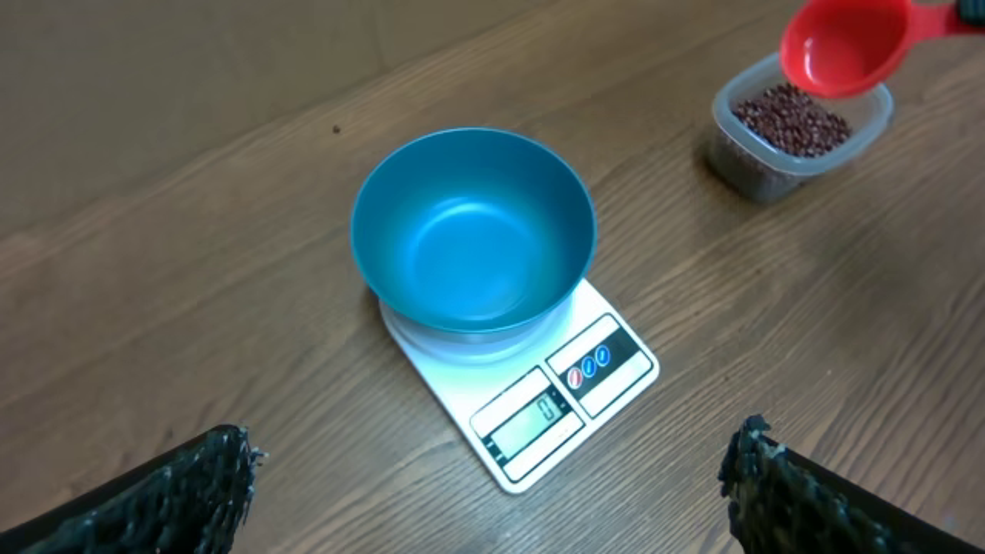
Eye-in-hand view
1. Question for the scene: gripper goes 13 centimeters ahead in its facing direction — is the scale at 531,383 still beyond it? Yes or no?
yes
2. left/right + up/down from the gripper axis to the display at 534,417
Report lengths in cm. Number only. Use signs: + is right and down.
(+2.9, +17.6)
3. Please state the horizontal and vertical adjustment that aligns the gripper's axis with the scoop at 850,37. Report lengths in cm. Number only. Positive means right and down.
(+21.1, -7.1)
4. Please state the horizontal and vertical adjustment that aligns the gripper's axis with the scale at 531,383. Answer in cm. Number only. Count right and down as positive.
(+2.7, +16.0)
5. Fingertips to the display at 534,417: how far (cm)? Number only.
27.4
